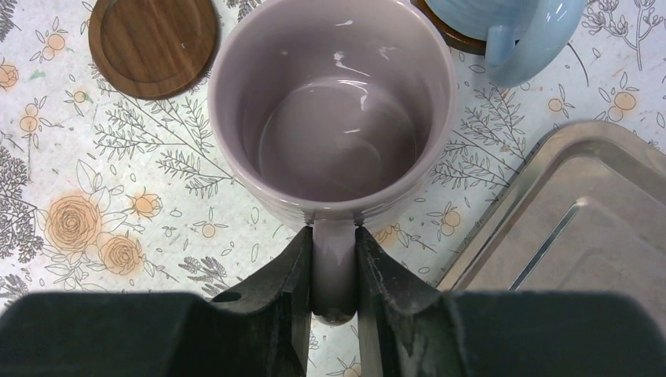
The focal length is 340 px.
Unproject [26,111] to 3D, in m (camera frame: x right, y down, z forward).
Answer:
(-0.220, -0.058, 0.238)

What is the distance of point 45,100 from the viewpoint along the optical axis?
237 millimetres

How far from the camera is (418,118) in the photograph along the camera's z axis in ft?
0.501

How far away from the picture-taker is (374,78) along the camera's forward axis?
160 mm

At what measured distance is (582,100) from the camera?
214mm

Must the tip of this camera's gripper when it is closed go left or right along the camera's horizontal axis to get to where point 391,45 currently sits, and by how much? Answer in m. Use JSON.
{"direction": "right", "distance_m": 0.024}

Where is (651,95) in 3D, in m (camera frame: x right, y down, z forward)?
(0.198, -0.061, 0.211)

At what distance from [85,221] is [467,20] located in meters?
0.279

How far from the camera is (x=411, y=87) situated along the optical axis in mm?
147

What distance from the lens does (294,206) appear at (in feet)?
0.380

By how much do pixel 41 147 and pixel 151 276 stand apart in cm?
12.1

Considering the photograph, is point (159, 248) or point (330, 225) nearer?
point (330, 225)

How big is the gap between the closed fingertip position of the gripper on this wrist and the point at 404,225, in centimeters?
8.3

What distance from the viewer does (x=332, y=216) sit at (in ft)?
0.390

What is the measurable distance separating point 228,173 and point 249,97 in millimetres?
93

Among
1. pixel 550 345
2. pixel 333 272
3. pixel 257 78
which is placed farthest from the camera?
pixel 257 78

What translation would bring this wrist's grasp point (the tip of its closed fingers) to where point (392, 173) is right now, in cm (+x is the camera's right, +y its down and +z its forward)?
(2.7, -2.7, 1.2)

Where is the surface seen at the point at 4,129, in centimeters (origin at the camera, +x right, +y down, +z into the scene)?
(-23.6, -4.5, 23.9)

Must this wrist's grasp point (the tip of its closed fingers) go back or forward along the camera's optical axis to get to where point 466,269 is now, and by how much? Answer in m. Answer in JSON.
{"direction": "forward", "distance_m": 0.064}

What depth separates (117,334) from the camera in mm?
31

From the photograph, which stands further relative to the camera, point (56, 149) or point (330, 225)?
point (56, 149)

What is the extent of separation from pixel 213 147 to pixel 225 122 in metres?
0.110

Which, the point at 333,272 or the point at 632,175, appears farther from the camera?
the point at 632,175

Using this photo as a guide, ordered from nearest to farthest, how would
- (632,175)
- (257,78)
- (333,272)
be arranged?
(333,272) → (257,78) → (632,175)

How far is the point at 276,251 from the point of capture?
22.5 cm

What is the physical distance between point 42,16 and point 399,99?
0.264m

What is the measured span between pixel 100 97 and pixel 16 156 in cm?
7.5
